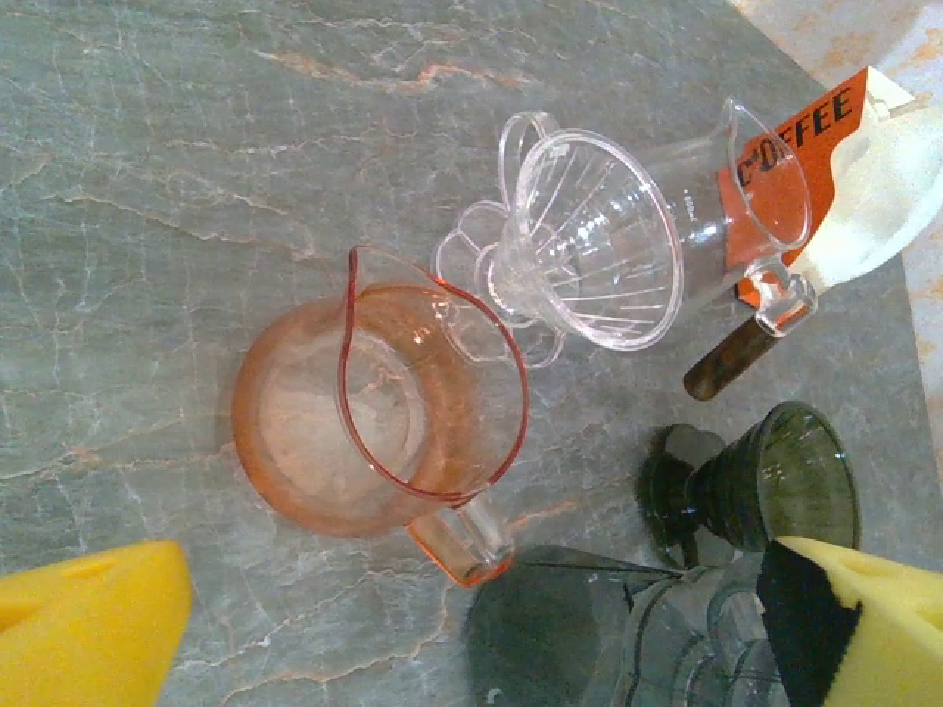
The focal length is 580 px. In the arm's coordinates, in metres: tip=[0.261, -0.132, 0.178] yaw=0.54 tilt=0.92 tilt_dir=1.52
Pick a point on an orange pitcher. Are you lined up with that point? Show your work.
Orange pitcher: pixel (376, 427)
Where the gripper would land, going straight down: (225, 540)
Offset right in the image ≈ 0.063 m
Offset up in the image ≈ 0.049 m
Image right, in the arm's axes = (cos(yaw), sin(yaw)) = (cos(0.54), sin(0.54)) = (0.858, 0.514)
Image up, in the arm's axes = (-sin(yaw), cos(yaw)) = (-0.514, 0.858)
Move = offset right × image right + offset up × image up = 0.063 × (0.858, 0.514) + 0.049 × (-0.514, 0.858) = (0.029, 0.074) m
New position = tip + move = (0.261, -0.132) + (0.029, 0.074) = (0.290, -0.058) m
Length of the move = √(0.029² + 0.074²) = 0.079 m
Lined up (within 0.02 m)? 0.079 ≥ 0.02, so no
